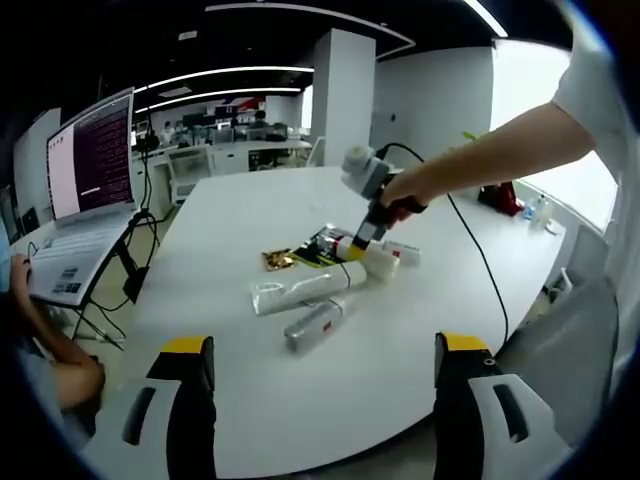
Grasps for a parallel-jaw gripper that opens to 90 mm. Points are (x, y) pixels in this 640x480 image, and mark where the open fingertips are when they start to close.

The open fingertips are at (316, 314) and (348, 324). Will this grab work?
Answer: No

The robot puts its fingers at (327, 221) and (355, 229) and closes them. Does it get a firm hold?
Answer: No

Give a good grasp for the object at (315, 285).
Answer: [[352, 230], [372, 233]]

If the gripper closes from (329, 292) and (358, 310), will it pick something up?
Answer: No

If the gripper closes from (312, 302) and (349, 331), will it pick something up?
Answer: Yes

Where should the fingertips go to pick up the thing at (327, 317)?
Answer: [[298, 311], [345, 336]]

